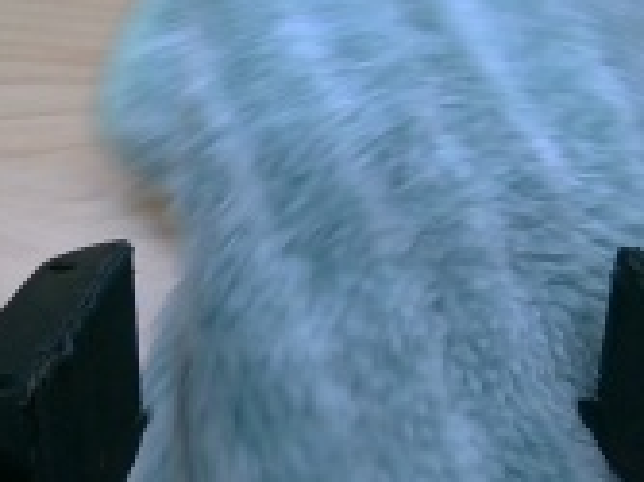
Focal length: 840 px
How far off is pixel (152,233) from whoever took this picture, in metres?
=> 0.160 m
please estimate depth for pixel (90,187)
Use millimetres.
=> 167 mm
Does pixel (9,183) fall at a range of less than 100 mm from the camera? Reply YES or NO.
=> NO
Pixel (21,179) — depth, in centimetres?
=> 16.9 cm
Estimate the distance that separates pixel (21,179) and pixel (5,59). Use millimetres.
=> 34 mm
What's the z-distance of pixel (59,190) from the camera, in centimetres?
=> 16.7 cm
